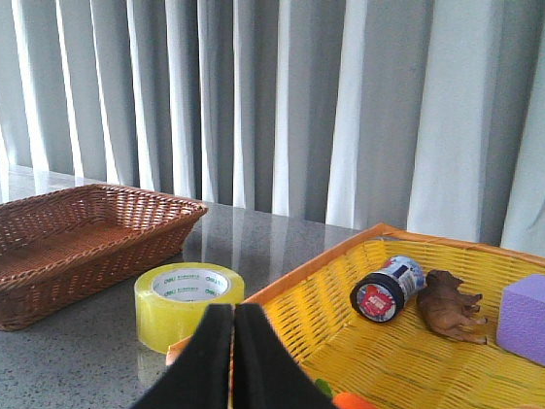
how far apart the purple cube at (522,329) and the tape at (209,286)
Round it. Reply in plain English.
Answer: Straight-line distance, the purple cube at (522,329) to the tape at (209,286): 30 centimetres.
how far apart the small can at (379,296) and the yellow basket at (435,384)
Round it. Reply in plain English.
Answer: Straight-line distance, the small can at (379,296) to the yellow basket at (435,384): 10 centimetres.
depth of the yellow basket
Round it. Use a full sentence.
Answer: The distance from the camera to the yellow basket is 40 centimetres.
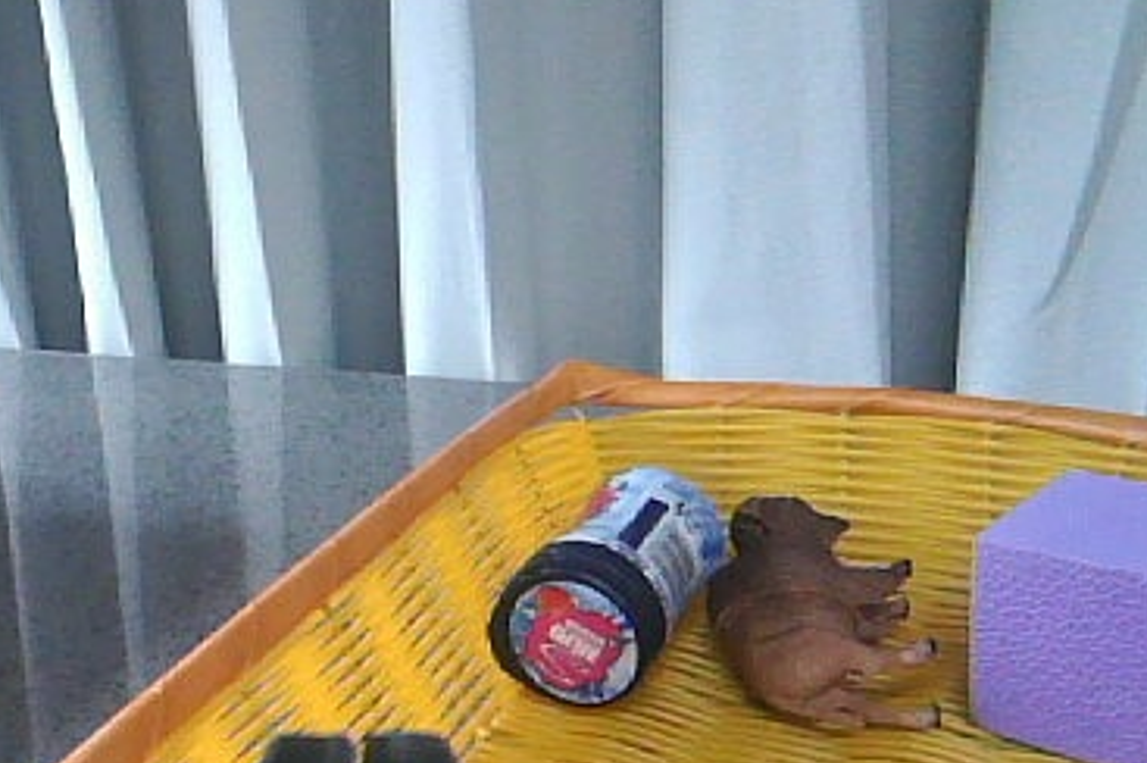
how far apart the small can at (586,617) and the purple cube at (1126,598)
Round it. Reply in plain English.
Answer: Straight-line distance, the small can at (586,617) to the purple cube at (1126,598): 14 centimetres.
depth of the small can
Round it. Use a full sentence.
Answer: The distance from the camera to the small can is 45 centimetres.
